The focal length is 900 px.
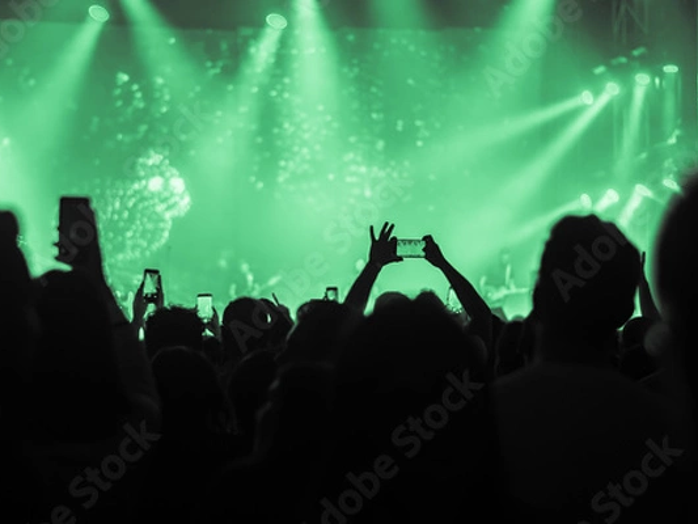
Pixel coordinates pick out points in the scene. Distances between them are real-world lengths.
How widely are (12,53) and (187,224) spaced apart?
4.29 m

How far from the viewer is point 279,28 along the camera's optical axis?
15.1 metres

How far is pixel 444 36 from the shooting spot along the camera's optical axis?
16624 millimetres

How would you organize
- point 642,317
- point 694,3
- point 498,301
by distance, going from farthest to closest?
point 498,301
point 694,3
point 642,317

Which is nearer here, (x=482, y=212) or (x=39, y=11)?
(x=39, y=11)

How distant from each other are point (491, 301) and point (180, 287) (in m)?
5.71

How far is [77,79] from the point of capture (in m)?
16.1

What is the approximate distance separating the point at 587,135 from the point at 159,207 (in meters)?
7.63

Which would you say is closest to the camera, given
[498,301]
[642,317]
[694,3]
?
[642,317]

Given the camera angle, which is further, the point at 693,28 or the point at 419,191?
the point at 419,191

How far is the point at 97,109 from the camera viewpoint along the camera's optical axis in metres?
16.2

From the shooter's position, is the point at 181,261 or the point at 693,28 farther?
the point at 181,261

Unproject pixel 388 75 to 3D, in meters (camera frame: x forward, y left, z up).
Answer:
(16.52, -0.72, 3.44)

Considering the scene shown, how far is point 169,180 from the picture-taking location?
16193mm

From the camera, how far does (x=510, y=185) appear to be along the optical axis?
54.1 ft

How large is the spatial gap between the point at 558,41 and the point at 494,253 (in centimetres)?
391

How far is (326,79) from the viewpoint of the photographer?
16357 mm

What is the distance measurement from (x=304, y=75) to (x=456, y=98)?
112 inches

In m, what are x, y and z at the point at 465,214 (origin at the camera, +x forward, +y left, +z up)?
(16.71, -2.17, 0.89)

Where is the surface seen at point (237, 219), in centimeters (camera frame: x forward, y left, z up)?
(1692, 210, 80)

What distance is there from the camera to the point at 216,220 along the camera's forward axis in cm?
1679

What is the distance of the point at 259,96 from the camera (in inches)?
646

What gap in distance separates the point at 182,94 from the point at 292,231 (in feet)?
10.6
